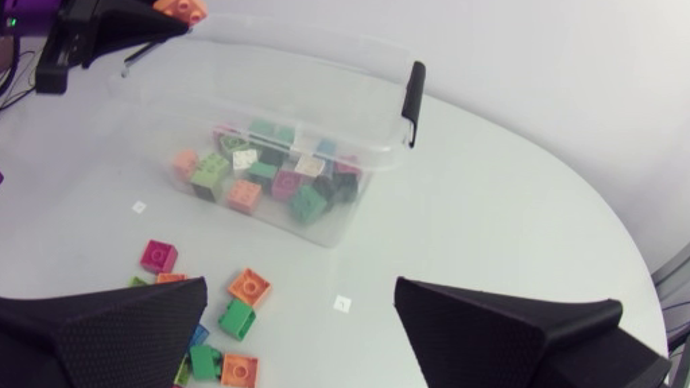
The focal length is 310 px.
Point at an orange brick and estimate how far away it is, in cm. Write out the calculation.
Location: (249, 288)
Edges: (236, 277), (264, 298)
Size in pixels = √((264 − 236)² + (298 − 277)²) = 35 px
Real size ≈ 3.5 cm
Distance from the camera = focal length × real size / size in pixels = 310 × 3.5 / 35 = 31.0 cm
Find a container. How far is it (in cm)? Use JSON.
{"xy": [276, 119], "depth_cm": 19.7}
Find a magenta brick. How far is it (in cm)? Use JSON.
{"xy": [159, 255], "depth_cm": 30.8}
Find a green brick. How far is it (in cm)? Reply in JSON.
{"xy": [237, 318], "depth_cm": 25.9}
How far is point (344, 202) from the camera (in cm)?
25.7
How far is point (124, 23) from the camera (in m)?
0.15
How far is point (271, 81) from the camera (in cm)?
37.1
